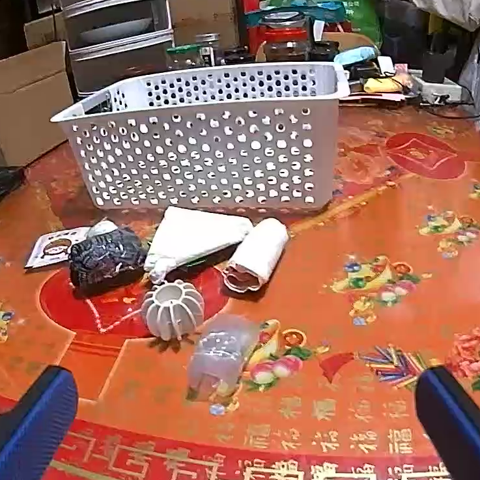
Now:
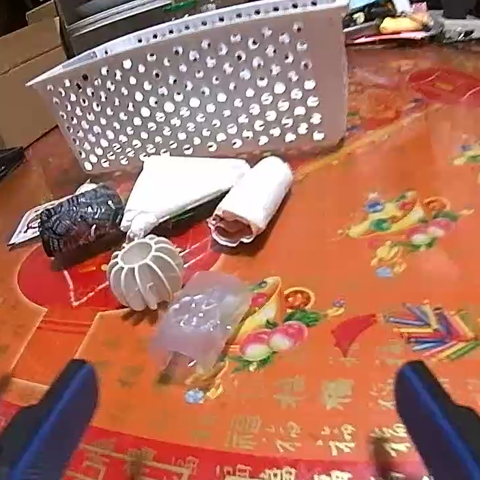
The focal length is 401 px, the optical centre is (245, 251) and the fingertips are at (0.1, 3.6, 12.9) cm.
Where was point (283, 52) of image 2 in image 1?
[289, 129]
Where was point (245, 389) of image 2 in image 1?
[256, 404]
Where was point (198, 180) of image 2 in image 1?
[210, 232]
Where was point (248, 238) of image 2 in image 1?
[254, 287]
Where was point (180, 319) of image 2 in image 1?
[209, 350]
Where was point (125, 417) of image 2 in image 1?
[161, 425]
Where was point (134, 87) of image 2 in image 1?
[156, 141]
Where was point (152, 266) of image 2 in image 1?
[183, 306]
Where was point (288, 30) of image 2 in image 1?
[297, 112]
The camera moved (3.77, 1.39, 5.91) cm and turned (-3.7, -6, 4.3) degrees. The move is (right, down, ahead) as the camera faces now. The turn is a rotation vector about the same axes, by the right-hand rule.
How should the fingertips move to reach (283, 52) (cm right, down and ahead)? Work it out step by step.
Same point in image 1: (289, 129)
Lens distortion: too large to triangulate
Depth ≈ 26.4 cm
Right of the camera ≈ 2.7 cm
Down from the camera ≈ -14.4 cm
From the fingertips = (right, down, depth) - fingertips = (2.7, -14.4, 26.4) - (0.1, 3.6, 12.9) = (2.6, -18.0, 13.5) cm
If I closed now, would that point be between the fingertips? no
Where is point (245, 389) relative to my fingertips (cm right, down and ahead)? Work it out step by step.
Same point in image 1: (256, 404)
Lens distortion: small
Corrected for the turn = (256, 404) rotated by (3.7, 6, -4.3) degrees = (308, 374)
Parallax in x = 308 - 245 = 63 px
Pixels from centre = 308 - 245 = 63 px
Depth = (focal length * move right - pixels from centre * move ahead) / parallax = (401 * 3.77 - 63 * 5.91) / 63 = (1511.77 - 372.33) / 63 = 1139.44 / 63 = 18.1 cm
Right of the camera ≈ 0.0 cm
Down from the camera ≈ 6.5 cm
From the fingertips = (right, down, depth) - fingertips = (0.0, 6.5, 18.1) - (0.1, 3.6, 12.9) = (-0.1, 2.9, 5.2) cm
If I closed now, would that point be between the fingertips? no
